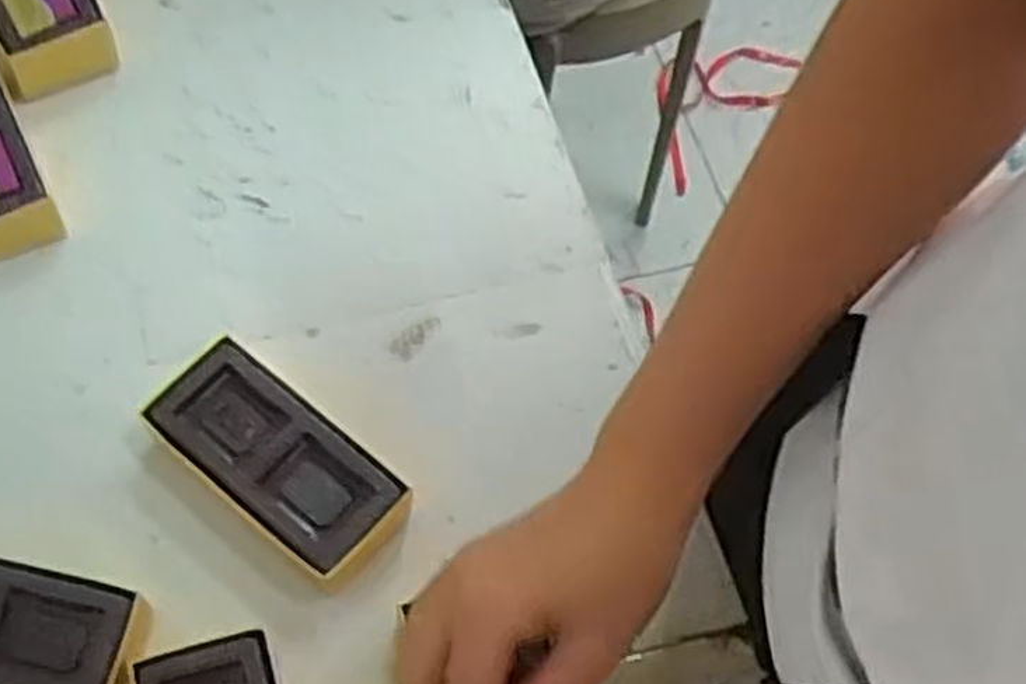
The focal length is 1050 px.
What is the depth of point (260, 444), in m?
0.451
